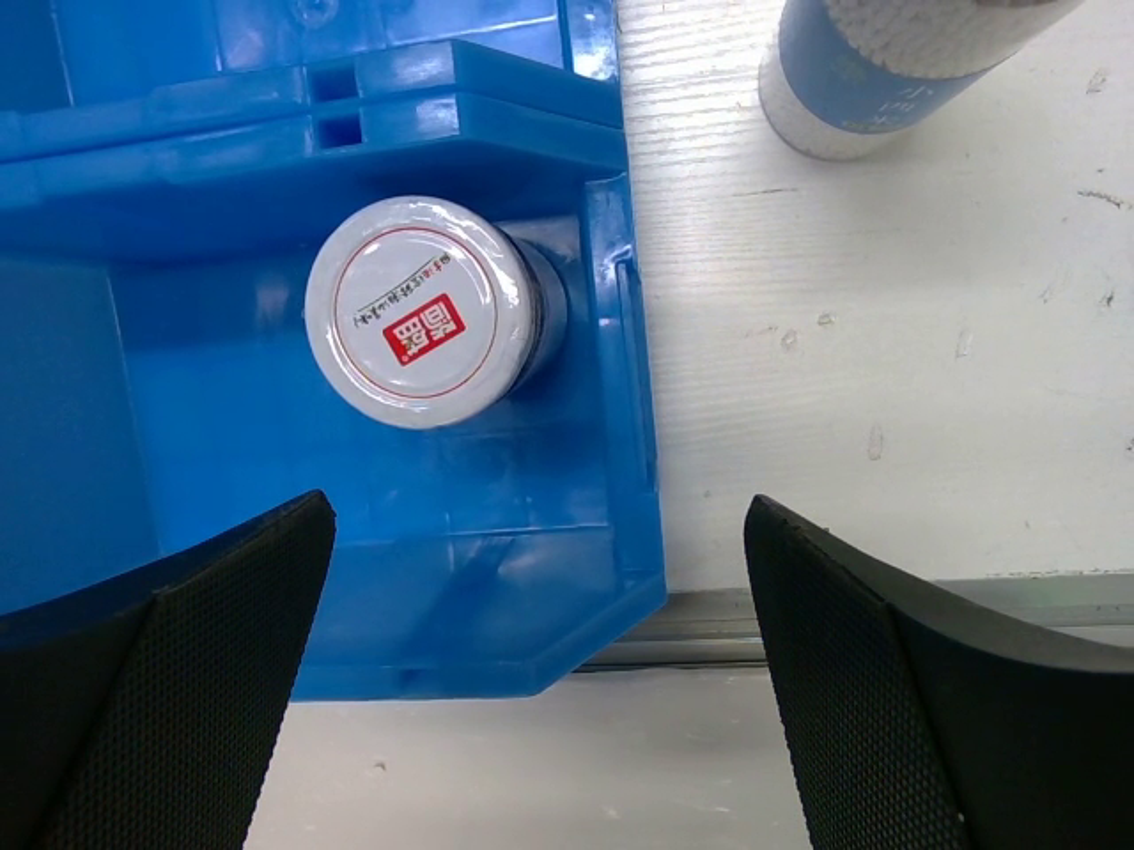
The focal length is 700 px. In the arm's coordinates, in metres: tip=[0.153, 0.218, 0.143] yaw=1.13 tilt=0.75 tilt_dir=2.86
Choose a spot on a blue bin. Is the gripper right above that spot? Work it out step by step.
Blue bin: at (190, 142)
Going straight down, the gripper lands at: (601, 427)
Error right in the image ≈ -0.092 m
Error up in the image ≈ 0.084 m
Image right, in the arm's axes = (cos(yaw), sin(yaw)) = (cos(1.13), sin(1.13)) = (0.427, 0.904)
Image up, in the arm's axes = (-sin(yaw), cos(yaw)) = (-0.904, 0.427)
Move = error right * image right + error up * image up = -0.092 * (0.427, 0.904) + 0.084 * (-0.904, 0.427) = (-0.115, -0.047) m
New position = tip + move = (0.153, 0.218) + (-0.115, -0.047) = (0.038, 0.171) m
Distance to move = sqrt((-0.115)^2 + (-0.047)^2) = 0.124 m
Lined up (within 0.02 m)? 0.124 >= 0.02, so no
